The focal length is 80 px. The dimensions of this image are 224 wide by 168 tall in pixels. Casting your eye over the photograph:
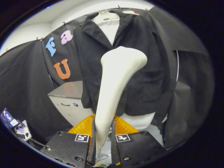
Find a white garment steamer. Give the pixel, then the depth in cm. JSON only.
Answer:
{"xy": [116, 86], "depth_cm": 10.9}

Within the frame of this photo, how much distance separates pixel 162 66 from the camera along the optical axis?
0.260 metres

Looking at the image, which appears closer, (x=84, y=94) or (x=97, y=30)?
(x=97, y=30)

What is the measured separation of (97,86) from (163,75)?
294 mm

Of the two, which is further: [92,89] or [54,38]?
[54,38]

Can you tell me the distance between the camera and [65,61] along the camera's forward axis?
81.6cm

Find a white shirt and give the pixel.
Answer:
[109,25]

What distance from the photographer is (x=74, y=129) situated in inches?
2.83

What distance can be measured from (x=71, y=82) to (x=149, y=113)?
2.573 feet

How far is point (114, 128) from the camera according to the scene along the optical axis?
86 millimetres

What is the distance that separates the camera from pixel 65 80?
945mm

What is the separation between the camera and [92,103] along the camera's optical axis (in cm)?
38.0

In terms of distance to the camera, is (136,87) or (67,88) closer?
(136,87)

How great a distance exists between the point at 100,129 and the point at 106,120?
2.3cm

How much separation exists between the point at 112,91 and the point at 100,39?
10.07 inches

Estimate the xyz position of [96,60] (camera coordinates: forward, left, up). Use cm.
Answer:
(28.3, 5.9, 10.9)

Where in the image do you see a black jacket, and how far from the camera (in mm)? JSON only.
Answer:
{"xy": [140, 71], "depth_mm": 264}

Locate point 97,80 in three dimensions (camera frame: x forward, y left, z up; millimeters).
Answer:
(308, 58, 17)

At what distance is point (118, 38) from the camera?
237 millimetres

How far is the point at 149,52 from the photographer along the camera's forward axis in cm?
24.3
